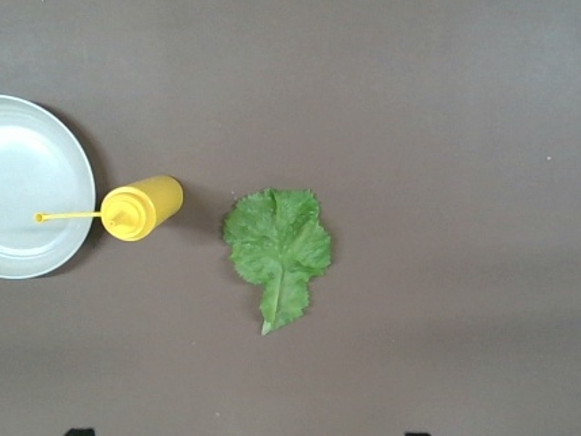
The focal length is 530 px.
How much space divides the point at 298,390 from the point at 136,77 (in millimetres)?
405

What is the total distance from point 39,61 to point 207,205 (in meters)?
0.233

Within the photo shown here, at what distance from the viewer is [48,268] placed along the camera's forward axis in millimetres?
578

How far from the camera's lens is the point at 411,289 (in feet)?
1.993

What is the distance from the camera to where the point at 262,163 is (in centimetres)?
58.6

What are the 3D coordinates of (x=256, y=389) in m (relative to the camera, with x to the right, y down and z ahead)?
(-0.041, 0.209, 0.626)

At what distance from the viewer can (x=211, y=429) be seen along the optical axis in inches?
24.99

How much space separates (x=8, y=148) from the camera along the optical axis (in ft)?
1.891

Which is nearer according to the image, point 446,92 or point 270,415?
point 446,92

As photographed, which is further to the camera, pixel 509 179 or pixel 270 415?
pixel 270 415

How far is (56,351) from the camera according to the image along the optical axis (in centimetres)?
61.9

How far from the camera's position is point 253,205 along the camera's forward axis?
0.584 metres

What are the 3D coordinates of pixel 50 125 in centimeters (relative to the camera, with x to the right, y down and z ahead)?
(-25.6, -9.8, 56.3)

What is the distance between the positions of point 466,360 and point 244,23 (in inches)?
18.14

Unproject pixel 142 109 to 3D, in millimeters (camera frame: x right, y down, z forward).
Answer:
(-160, -117, 576)

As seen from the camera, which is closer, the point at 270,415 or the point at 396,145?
the point at 396,145

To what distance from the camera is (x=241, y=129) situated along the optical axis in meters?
0.580

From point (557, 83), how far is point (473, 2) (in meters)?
0.126

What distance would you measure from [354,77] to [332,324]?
10.99 inches

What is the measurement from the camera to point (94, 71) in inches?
22.42

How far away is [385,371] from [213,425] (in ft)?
0.731
